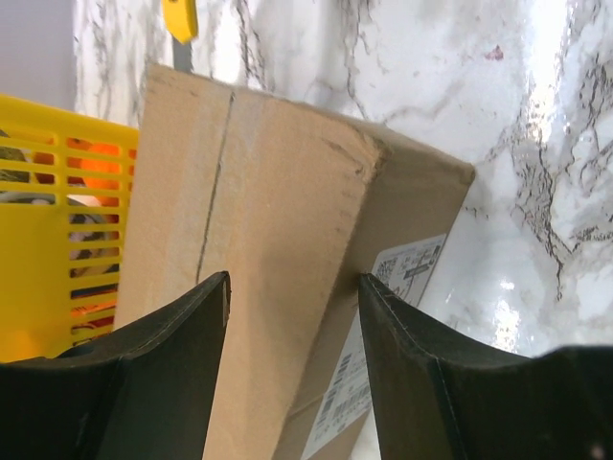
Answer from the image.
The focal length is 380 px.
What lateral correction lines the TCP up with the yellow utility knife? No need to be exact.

I'd say 5cm to the left.

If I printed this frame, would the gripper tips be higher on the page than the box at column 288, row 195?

No.

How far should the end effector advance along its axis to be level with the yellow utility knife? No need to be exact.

11cm.

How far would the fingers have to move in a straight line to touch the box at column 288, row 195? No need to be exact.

Distance is 3cm.

